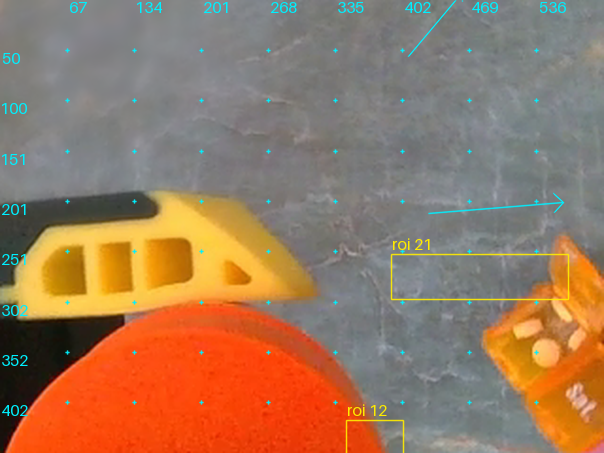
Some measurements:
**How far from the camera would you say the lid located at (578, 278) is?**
The depth is 26.3 centimetres.

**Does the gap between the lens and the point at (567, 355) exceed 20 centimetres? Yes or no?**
yes

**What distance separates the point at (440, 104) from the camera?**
The point at (440, 104) sits about 34.9 centimetres away.

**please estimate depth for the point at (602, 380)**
About 27.8 centimetres from the camera.

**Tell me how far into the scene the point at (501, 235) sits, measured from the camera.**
The point at (501, 235) sits about 32.9 centimetres away.

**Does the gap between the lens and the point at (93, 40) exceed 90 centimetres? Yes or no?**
no

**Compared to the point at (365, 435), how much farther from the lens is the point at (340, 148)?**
by 30.5 centimetres

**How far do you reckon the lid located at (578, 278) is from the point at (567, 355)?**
Roughly 5.1 centimetres.

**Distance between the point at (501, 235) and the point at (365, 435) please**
~25.9 centimetres

